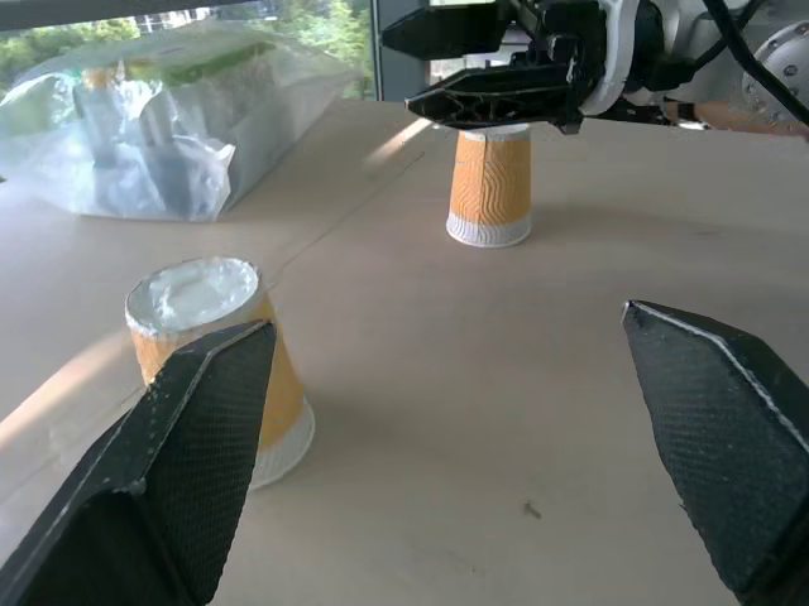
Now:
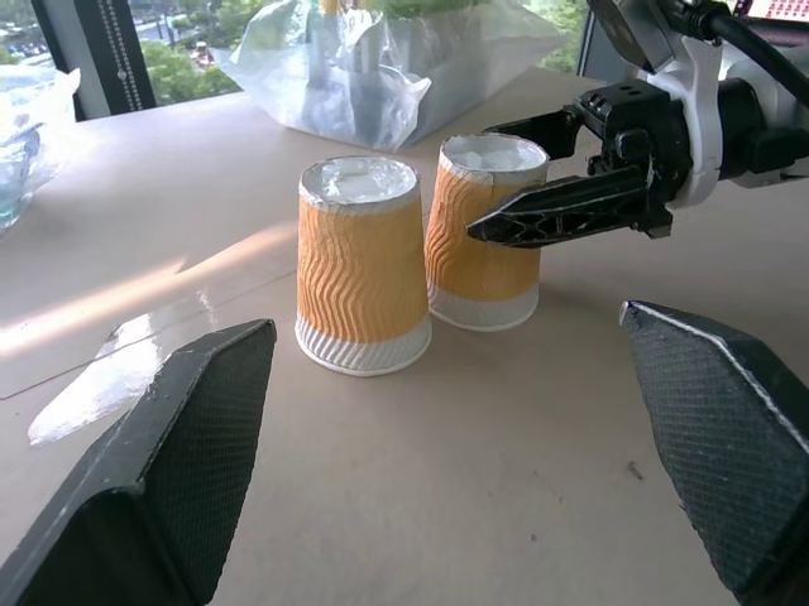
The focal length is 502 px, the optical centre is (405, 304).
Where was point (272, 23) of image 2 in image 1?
[30, 104]
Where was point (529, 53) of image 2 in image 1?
[325, 92]
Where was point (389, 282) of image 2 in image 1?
hidden
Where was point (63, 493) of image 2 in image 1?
on the gripper
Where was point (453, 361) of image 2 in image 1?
[345, 447]
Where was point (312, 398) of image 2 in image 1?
hidden
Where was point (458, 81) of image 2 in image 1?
[262, 133]
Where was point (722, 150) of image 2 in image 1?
moved
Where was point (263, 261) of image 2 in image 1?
[95, 390]
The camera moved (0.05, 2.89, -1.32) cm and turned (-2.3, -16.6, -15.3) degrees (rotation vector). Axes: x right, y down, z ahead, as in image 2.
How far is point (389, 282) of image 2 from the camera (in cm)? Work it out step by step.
In image 1: hidden, so can't triangulate
Depth: about 22.3 cm
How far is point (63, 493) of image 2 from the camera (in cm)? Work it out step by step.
In image 1: it moves with the camera, so can't triangulate
Depth: about 5.7 cm
